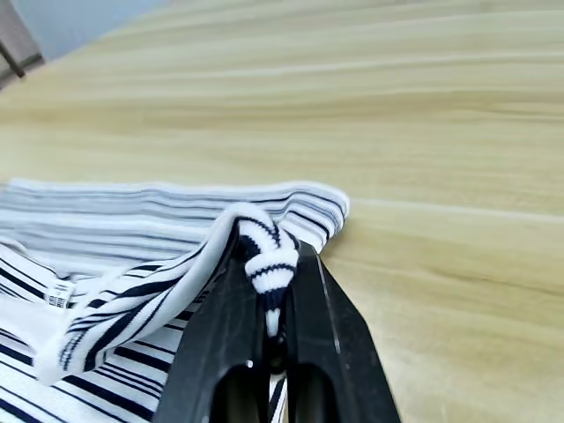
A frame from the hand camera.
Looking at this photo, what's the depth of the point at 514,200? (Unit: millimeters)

152 millimeters

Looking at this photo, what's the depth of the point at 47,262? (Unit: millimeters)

186 millimeters

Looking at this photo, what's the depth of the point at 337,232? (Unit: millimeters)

156 millimeters

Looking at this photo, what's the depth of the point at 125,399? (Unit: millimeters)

121 millimeters

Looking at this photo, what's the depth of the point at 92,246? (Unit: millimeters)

187 millimeters

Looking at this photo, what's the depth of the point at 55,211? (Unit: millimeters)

220 millimeters

